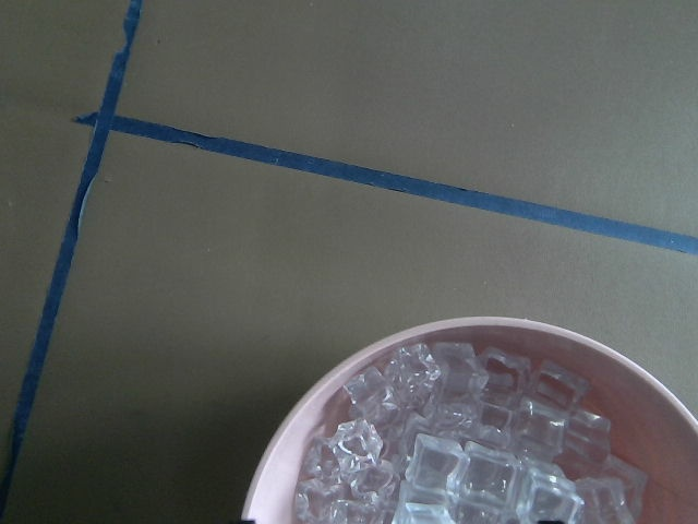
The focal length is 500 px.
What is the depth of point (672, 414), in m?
0.20
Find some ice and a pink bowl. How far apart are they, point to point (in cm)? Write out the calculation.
Ice: pixel (561, 388), depth ≈ 24.6 cm
Pink bowl: pixel (656, 430), depth ≈ 22.0 cm
Gap in the image plane ≈ 3.4 cm
Depth gap = 24.6 − 22.0 = 2.6 cm
Straight-line distance = √(gap in the image plane² + depth gap²) = √(3.4² + 2.6²) = 4.3 cm
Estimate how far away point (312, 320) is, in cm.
30.5
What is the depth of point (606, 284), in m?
0.29
